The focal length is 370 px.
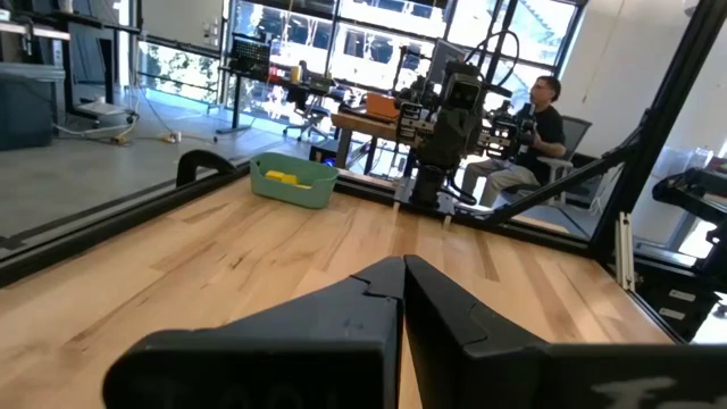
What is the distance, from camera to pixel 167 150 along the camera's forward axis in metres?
3.601

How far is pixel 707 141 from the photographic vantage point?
3.221 m

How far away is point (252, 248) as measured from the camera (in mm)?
481

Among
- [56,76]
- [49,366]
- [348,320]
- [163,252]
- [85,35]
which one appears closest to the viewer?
[348,320]

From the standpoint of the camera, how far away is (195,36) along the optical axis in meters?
4.332

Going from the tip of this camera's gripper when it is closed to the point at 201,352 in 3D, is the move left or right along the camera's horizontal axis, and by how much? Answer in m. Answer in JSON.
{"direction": "left", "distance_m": 0.027}

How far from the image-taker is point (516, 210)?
744 millimetres

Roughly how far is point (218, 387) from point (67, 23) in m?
4.724

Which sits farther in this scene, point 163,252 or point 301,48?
point 301,48

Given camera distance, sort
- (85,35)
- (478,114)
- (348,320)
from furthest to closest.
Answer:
(85,35), (478,114), (348,320)

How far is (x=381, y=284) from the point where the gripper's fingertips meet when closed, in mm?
27

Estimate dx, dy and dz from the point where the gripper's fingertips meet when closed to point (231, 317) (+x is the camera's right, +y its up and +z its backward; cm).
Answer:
(-14.1, -8.6, -24.2)

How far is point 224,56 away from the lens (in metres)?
4.281

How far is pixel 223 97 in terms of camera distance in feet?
15.106

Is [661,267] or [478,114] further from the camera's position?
[661,267]

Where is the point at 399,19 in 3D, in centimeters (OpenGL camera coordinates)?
(35.3, 207.4, -402.7)

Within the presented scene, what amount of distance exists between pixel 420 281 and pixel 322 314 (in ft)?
0.097

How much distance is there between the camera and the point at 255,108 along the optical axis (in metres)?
4.604

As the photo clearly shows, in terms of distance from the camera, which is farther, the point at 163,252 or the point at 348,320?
the point at 163,252

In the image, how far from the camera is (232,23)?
4250 millimetres

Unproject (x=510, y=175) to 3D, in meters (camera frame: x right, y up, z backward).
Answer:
(0.981, 0.226, -2.512)

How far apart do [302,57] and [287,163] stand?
3968 mm

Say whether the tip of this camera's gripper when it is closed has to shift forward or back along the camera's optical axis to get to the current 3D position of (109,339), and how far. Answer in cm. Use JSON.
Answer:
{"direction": "forward", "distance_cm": 18.6}

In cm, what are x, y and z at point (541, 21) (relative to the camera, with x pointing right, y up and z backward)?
(182.4, 196.5, -382.2)

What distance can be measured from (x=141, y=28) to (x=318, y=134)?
91.47 inches

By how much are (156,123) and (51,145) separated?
1263 millimetres

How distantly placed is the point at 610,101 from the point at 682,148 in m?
0.786
